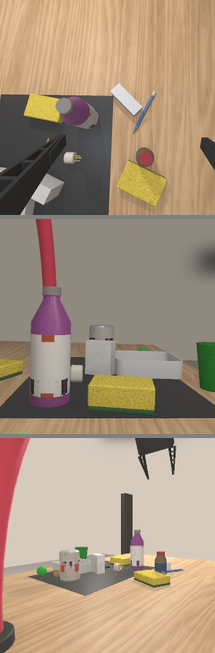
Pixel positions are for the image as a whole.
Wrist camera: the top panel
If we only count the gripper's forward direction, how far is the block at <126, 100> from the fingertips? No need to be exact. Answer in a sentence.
The approach-axis offset between the TCP and the block at <126, 100> is 36 centimeters.
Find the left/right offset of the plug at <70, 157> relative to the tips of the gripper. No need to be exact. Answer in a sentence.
Lining my fingers up with the plug at <70, 157> takes a sideways move of 16 centimeters to the left.
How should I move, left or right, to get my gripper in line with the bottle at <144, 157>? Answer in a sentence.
Relative to the end effector, the bottle at <144, 157> falls on the right.
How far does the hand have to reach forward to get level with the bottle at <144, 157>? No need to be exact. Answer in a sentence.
The remaining forward travel before the fingers are even with the bottle at <144, 157> is 23 centimeters.
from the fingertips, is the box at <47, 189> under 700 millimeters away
Yes
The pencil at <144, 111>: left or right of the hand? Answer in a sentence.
Relative to the end effector, the pencil at <144, 111> falls on the right.
